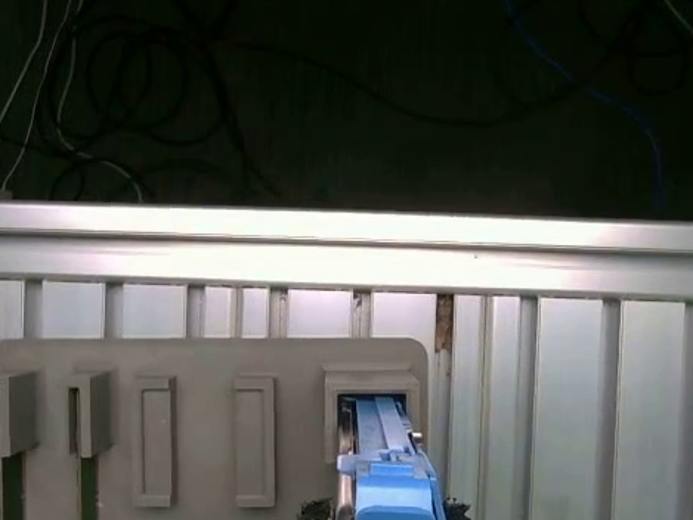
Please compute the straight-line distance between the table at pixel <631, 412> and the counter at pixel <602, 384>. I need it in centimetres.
2.0 cm

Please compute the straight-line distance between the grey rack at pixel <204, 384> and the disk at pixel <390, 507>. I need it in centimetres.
16.5 cm

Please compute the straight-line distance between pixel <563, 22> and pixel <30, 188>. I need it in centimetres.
106.7 cm

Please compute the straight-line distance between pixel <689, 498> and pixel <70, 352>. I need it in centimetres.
30.3 cm

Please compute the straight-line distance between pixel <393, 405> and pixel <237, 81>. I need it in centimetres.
101.0 cm

